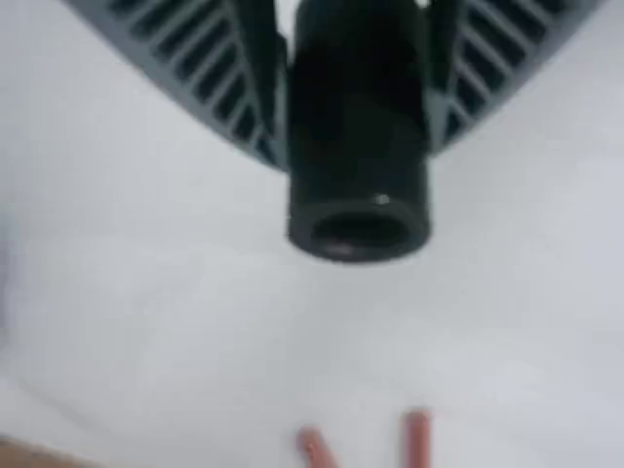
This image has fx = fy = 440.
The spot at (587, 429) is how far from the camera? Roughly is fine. 256 mm
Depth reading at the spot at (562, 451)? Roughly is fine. 254 mm
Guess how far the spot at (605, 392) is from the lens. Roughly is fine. 260 mm
